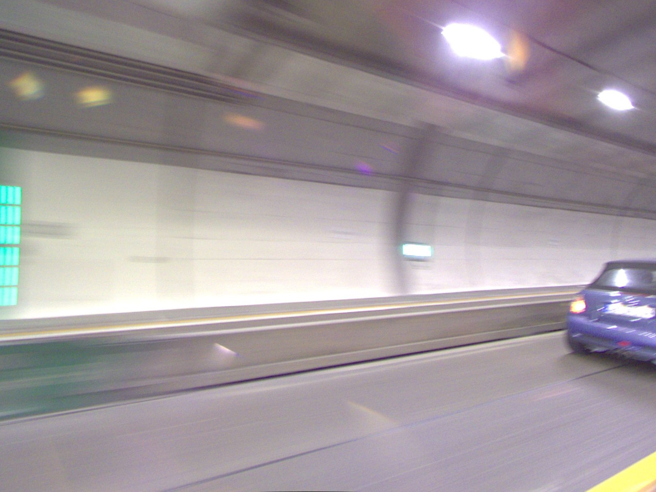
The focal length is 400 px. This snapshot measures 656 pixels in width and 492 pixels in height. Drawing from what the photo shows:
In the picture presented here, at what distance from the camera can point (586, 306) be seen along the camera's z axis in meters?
4.63

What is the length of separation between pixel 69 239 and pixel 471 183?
449 inches

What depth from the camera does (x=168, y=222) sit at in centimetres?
865

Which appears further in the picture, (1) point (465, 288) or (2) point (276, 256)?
(1) point (465, 288)

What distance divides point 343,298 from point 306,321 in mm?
3003

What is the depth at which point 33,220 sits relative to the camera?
7325mm

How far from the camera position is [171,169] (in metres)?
8.48

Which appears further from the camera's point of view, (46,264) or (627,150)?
(627,150)

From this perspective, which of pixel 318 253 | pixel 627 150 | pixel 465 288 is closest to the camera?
pixel 318 253

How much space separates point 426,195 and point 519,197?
4.58 metres

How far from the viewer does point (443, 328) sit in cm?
609

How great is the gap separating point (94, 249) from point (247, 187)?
3477 millimetres

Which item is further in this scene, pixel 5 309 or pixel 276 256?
pixel 276 256

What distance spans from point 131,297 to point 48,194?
241cm

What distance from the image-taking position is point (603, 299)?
4.54m

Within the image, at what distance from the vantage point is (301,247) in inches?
411

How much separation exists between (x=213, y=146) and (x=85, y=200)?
2758 millimetres

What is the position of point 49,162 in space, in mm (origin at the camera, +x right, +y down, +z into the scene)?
(-5172, -1498, 7297)

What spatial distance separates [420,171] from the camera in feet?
39.5

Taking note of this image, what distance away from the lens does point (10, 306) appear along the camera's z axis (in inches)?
275

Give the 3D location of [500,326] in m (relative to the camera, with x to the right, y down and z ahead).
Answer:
(2.89, 1.29, 6.88)

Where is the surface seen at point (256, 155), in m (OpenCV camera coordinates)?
(-1.67, -2.02, 9.32)

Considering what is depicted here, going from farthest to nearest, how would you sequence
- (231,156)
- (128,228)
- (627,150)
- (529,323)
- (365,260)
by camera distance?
(627,150) → (365,260) → (231,156) → (128,228) → (529,323)
